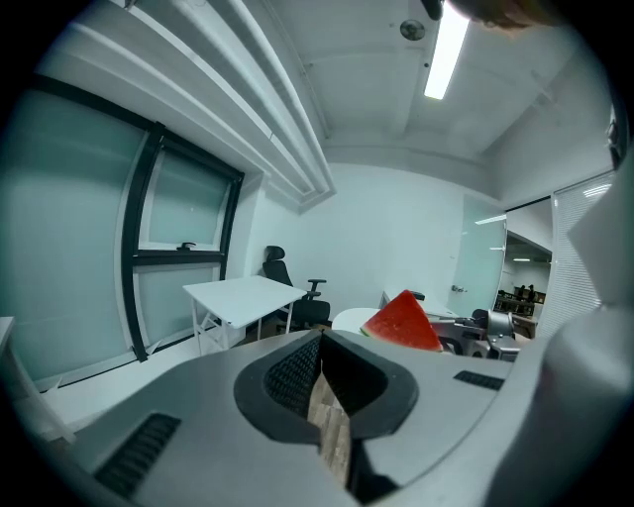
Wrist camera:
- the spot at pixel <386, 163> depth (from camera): 1.92 metres
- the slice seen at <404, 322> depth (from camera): 0.14 metres
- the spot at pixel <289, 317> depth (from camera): 1.35 metres
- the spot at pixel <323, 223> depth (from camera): 2.15 metres
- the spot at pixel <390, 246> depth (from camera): 1.90 metres
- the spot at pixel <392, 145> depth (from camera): 1.90 metres
